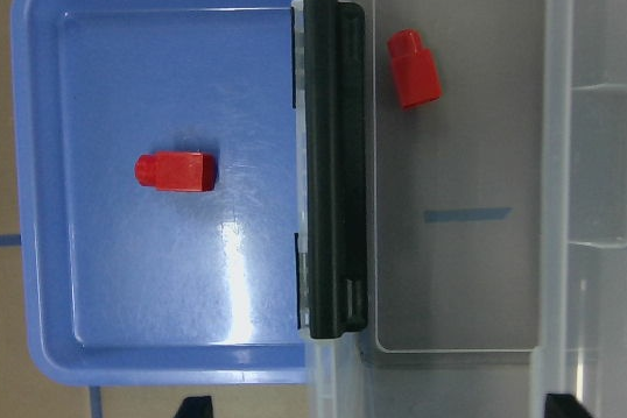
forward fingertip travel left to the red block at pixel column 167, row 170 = 0.28 meters
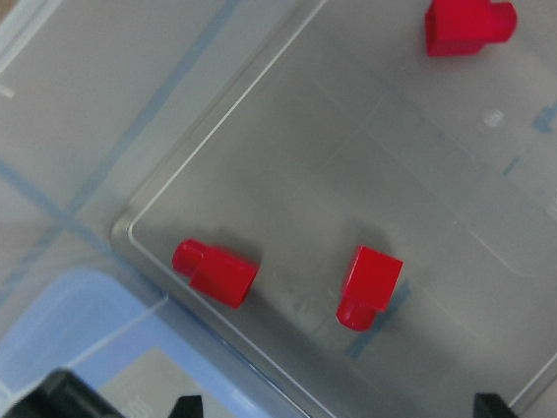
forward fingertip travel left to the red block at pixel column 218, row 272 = 0.15 meters
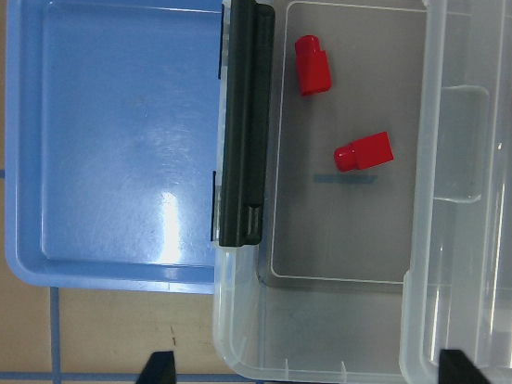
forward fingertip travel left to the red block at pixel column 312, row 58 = 0.30 meters
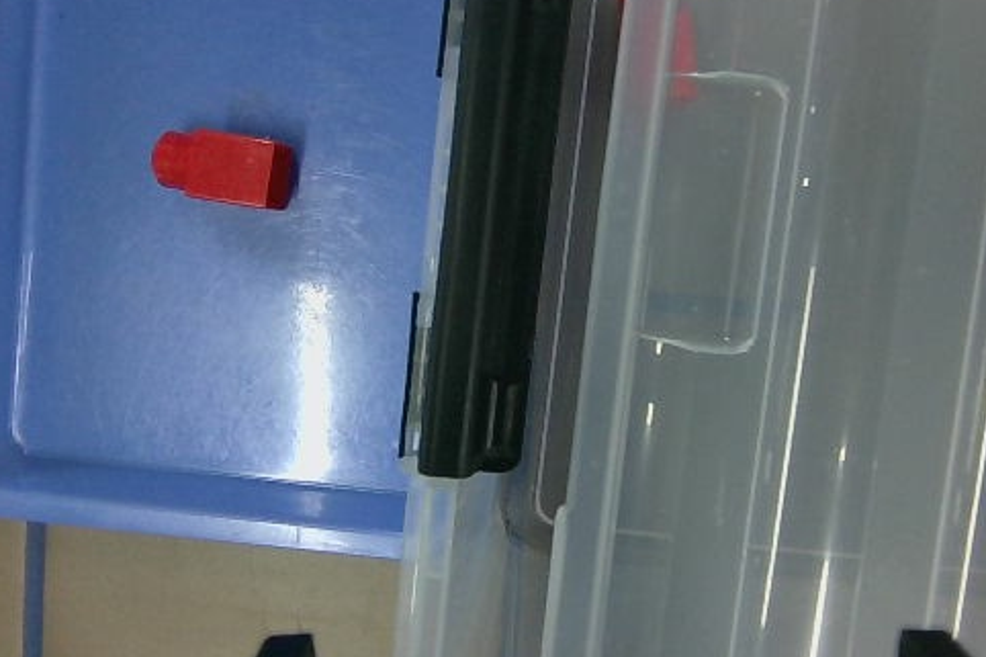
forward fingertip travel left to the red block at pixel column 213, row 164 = 0.28 meters
